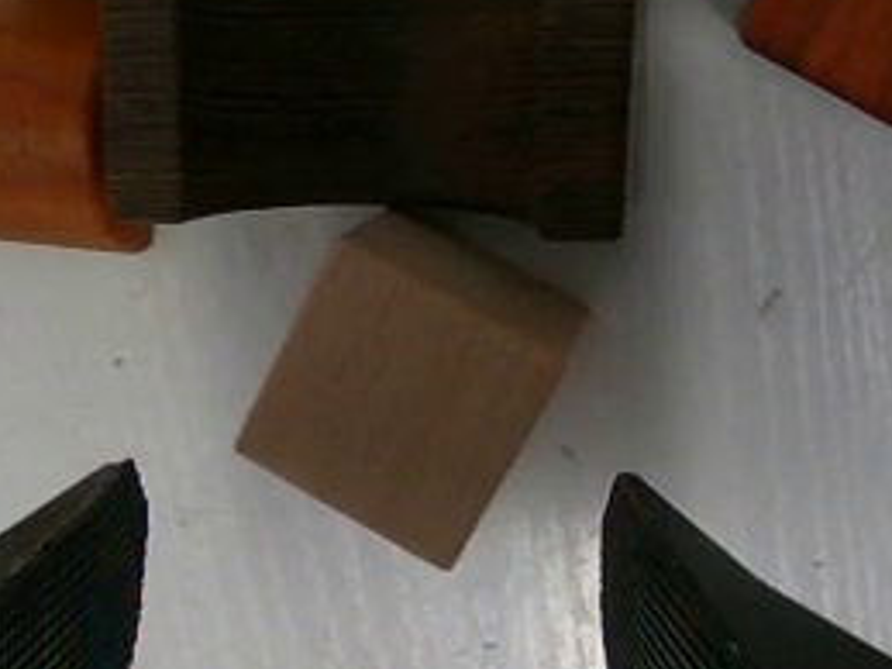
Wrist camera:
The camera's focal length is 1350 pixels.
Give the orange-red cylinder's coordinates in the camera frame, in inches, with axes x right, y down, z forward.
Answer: (-2.1, -1.1, 6.6)
